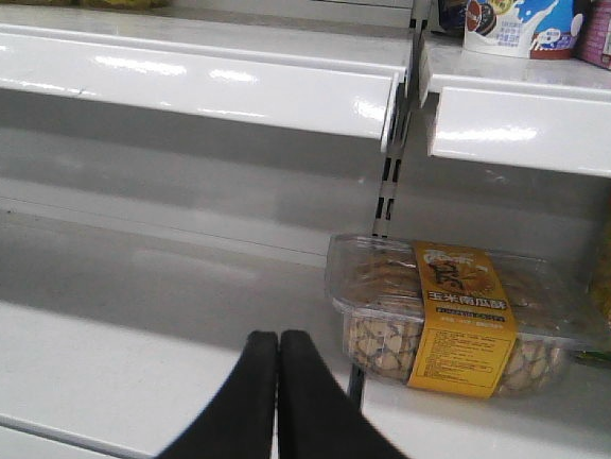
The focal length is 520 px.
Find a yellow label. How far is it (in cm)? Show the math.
Position in the image: (451, 318)
Edges: (425, 318), (516, 322)
Size in the image = √((516 - 425)² + (322 - 318)²) = 91 px
Real size ≈ 7.5 cm
Depth = focal length · real size / size in the image = 520 · 7.5 / 91 = 42.9 cm
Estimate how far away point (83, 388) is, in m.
0.47
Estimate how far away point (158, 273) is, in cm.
65.8
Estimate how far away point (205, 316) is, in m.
0.58
